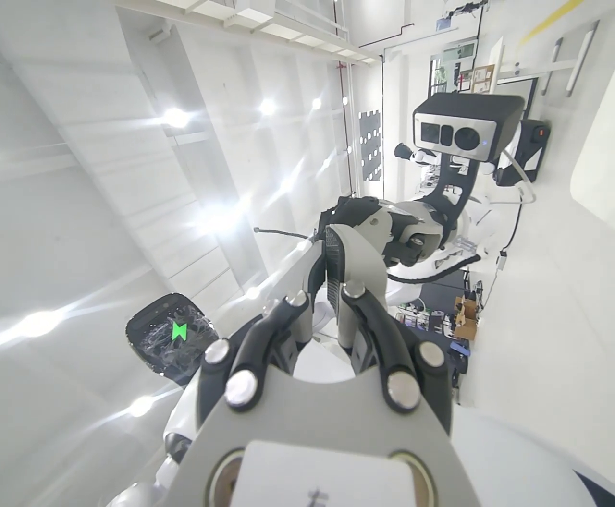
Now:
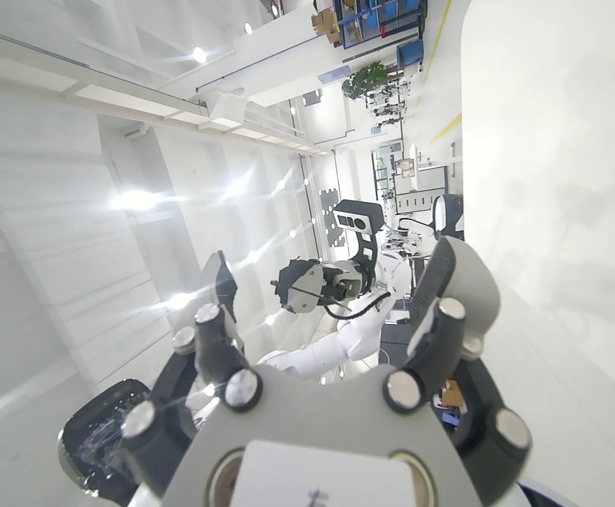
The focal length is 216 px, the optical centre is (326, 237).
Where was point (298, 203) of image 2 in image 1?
[334, 128]
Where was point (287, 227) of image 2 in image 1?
[321, 156]
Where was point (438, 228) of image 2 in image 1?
[501, 166]
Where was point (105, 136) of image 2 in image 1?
[131, 39]
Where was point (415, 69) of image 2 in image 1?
out of view
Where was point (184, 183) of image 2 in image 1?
[215, 100]
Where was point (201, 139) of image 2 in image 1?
[227, 41]
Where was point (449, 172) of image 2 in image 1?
[540, 86]
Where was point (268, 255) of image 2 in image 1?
[302, 188]
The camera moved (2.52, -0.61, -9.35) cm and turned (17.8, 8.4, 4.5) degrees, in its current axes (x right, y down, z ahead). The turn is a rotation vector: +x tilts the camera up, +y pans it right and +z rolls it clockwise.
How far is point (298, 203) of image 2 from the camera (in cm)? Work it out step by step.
In image 1: (334, 128)
Lens distortion: small
Corrected for the turn = (334, 128) rotated by (-17.8, -8.4, -4.5) degrees = (297, 203)
Shift in x = 297 − 298 = -1 px, too small to triangulate
Estimated depth ≈ 770.8 cm
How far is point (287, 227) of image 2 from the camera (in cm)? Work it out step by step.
In image 1: (321, 156)
Lens distortion: small
Corrected for the turn = (321, 156) rotated by (-17.8, -8.4, -4.5) degrees = (287, 228)
Shift in y = 228 − 227 = 1 px, too small to triangulate
Estimated depth ≈ 704.2 cm
